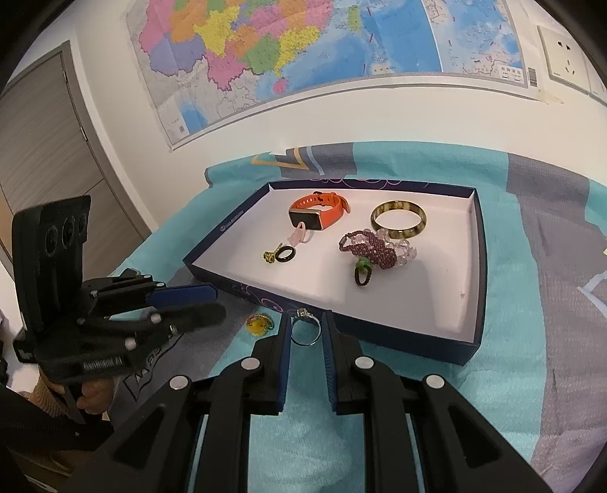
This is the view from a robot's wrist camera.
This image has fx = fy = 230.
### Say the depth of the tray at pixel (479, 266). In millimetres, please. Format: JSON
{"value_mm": 146}

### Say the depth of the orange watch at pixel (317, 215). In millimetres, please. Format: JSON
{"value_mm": 252}

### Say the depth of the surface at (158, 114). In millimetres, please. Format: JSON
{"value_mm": 537}

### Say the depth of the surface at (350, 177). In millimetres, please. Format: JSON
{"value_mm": 372}

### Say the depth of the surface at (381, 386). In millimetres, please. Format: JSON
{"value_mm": 65}

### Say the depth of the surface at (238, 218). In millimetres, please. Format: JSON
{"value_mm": 317}

